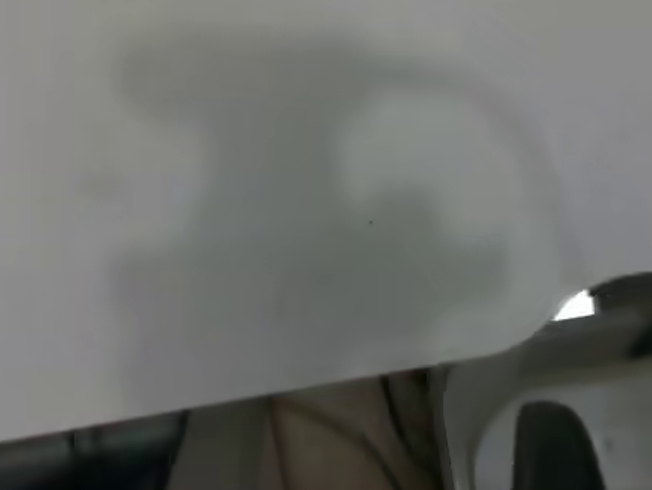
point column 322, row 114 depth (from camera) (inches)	14.6
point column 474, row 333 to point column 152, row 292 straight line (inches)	5.3
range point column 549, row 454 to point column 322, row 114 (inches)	10.9
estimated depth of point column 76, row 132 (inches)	14.6
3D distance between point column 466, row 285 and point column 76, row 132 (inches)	6.7
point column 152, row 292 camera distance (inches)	15.2
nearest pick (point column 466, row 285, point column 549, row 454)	point column 549, row 454
